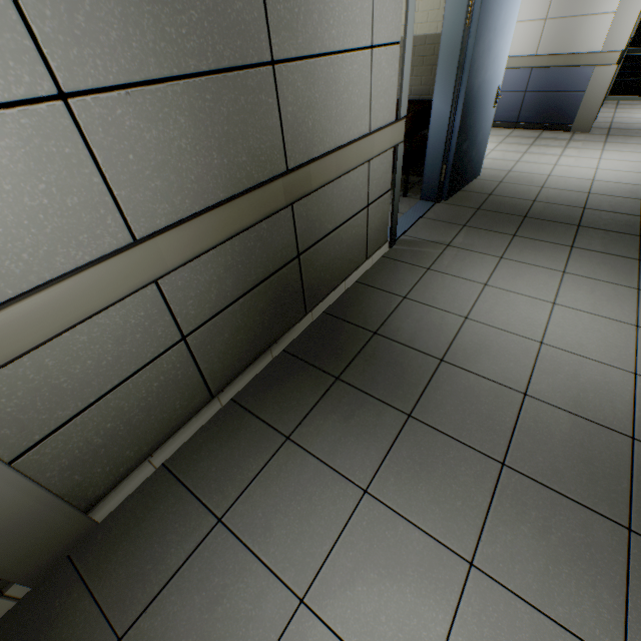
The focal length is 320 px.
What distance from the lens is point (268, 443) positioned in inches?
70.6

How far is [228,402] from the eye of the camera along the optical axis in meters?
2.02

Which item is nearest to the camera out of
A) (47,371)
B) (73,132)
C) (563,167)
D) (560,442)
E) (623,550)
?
(73,132)

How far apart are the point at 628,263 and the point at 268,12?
10.9 ft

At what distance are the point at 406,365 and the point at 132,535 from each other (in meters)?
1.73

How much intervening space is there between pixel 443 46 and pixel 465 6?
0.30 metres

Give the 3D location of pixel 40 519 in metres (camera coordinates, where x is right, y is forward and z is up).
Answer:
(-1.14, 1.30, -0.81)

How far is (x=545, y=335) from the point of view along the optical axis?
224cm

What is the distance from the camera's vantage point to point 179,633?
124 cm

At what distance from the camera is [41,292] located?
103 centimetres

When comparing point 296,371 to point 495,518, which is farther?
point 296,371

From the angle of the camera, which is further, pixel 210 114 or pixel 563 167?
pixel 563 167

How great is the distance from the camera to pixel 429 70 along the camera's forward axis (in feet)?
13.1

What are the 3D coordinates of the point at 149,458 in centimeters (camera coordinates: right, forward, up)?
(-89, 168, -72)

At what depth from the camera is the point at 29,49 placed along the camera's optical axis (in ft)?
2.83

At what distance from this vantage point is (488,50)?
10.7 feet

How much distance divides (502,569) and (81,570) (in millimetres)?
1798

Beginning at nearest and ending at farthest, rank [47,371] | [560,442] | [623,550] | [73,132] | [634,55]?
[73,132] → [47,371] → [623,550] → [560,442] → [634,55]

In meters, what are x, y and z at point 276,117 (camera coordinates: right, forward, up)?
(-0.22, 1.60, 1.01)

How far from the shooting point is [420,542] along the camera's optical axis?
54.9 inches

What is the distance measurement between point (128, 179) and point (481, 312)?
7.76ft

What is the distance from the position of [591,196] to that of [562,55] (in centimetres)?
354

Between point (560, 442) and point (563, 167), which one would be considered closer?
point (560, 442)
